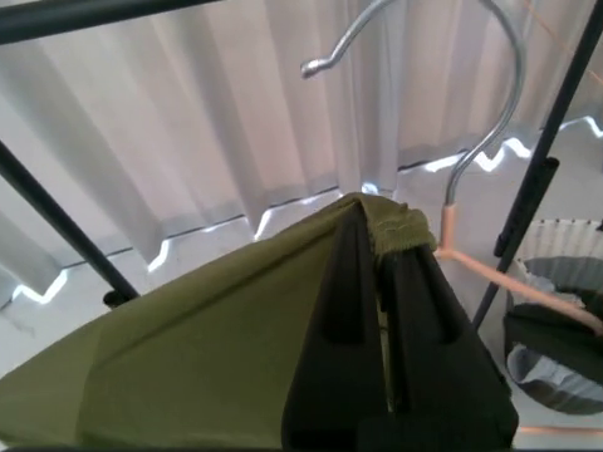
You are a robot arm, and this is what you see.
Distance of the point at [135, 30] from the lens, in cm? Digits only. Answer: 105
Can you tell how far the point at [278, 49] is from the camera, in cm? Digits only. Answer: 118
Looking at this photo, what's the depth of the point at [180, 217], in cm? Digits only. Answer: 161
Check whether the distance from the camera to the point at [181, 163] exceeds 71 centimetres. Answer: Yep.
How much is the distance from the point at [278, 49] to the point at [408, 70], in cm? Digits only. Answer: 45
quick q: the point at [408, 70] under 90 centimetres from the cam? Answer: Nope.
